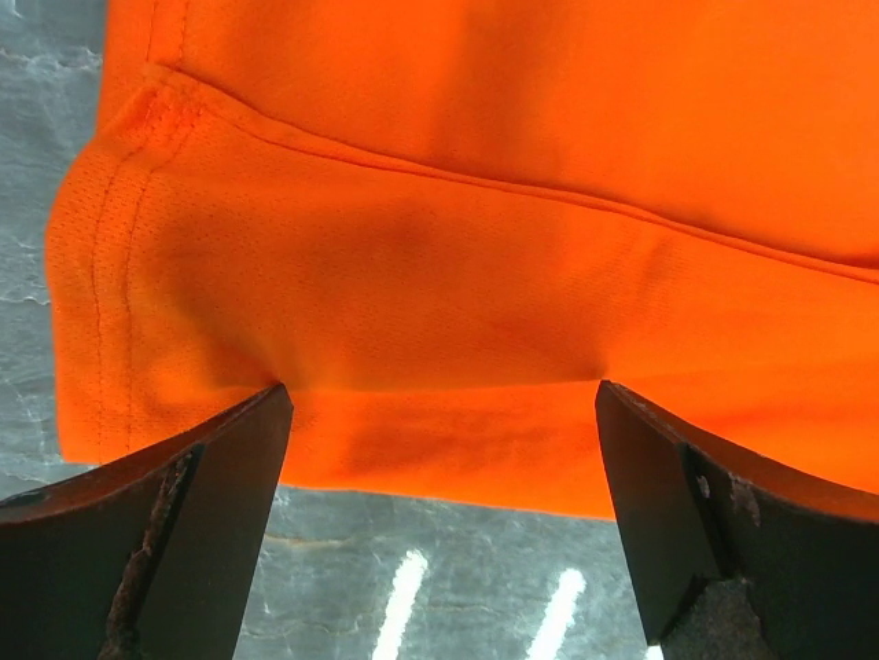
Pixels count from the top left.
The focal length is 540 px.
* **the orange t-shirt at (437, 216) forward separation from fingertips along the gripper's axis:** 3.4 centimeters
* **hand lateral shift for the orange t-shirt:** 0.1 centimeters left
